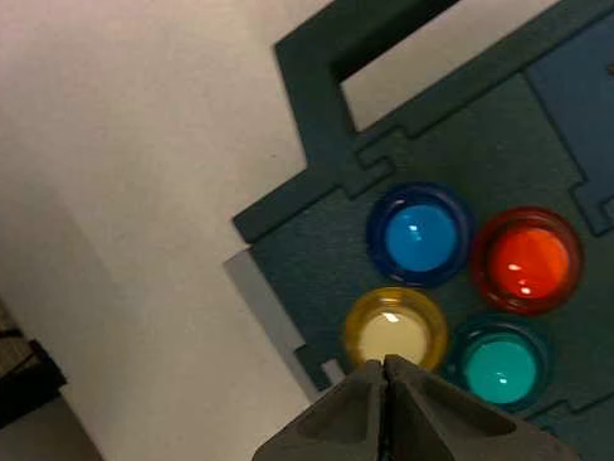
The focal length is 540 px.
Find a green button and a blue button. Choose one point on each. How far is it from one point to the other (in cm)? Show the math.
Green button: at (502, 369), depth ≈ 16.2 cm
Blue button: at (420, 228), depth ≈ 15.9 cm
Difference in the image plane ≈ 4.9 cm
Depth difference = 16.2 - 15.9 = 0.3 cm
Straight-line distance = √(difference in the image plane² + depth difference²) = √(4.9² + 0.3²) = 4.9 cm
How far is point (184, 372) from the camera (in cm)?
28.4
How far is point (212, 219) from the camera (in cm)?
26.7
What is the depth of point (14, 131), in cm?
27.3
